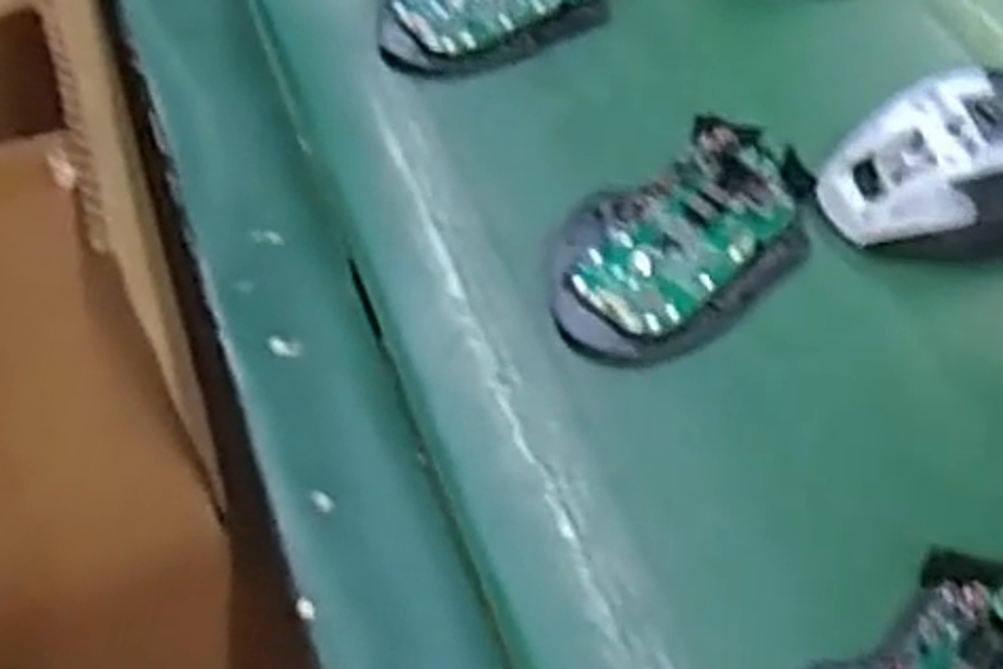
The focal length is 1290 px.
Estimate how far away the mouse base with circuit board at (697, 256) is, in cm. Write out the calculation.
Edges: (558, 334), (799, 157)
Physical span: about 11.2 cm
Apparent span = sqrt((799 - 558)^2 + (334 - 157)^2) = 299 px
Distance = focal length * physical span / apparent span = 1290 * 11.2 / 299 = 48.3 cm
